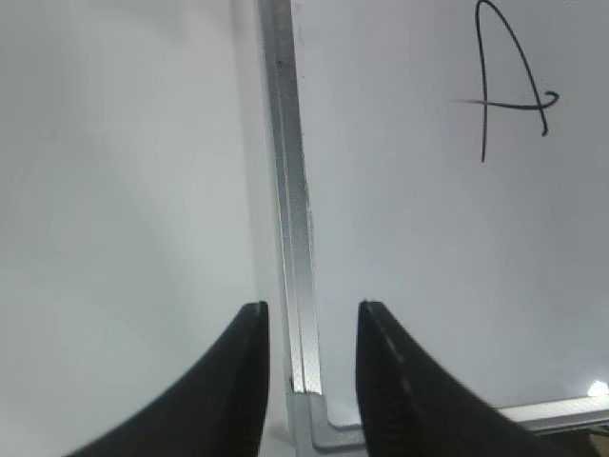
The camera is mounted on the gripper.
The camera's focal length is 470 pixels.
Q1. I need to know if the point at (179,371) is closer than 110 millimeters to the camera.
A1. No

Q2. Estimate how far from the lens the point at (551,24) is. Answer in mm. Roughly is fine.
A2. 276 millimeters

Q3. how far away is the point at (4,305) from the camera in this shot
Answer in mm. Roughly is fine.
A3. 260 millimeters

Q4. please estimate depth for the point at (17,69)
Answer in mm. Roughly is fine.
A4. 250 millimeters

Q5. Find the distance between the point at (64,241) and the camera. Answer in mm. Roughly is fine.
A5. 261 millimeters

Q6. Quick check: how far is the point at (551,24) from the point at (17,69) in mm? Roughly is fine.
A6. 299 millimeters

